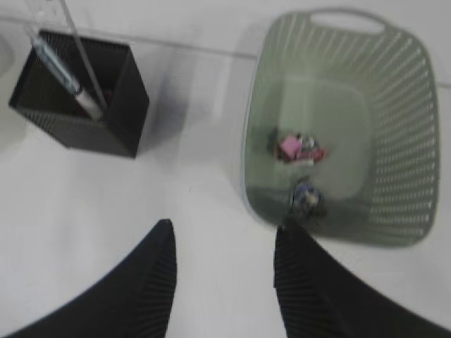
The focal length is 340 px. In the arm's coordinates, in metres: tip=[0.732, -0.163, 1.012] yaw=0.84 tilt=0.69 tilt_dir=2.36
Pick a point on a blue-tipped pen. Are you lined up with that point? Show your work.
Blue-tipped pen: at (64, 70)
Going straight down, the gripper lands at: (210, 241)
Offset right in the picture ≈ -0.118 m
Offset up in the picture ≈ 0.133 m
Picture right, in the arm's axes = (cos(yaw), sin(yaw)) = (cos(0.84), sin(0.84)) = (0.667, 0.745)
Picture up, in the arm's axes = (-sin(yaw), cos(yaw)) = (-0.745, 0.667)
Move = offset right × picture right + offset up × picture up = -0.118 × (0.667, 0.745) + 0.133 × (-0.745, 0.667) = (-0.178, 0.001) m
New position = tip + move = (0.732, -0.163) + (-0.178, 0.001) = (0.554, -0.162) m
Length of the move = √((-0.178)² + 0.001²) = 0.178 m
Lined up (within 0.02 m)? 0.178 ≥ 0.02, so no
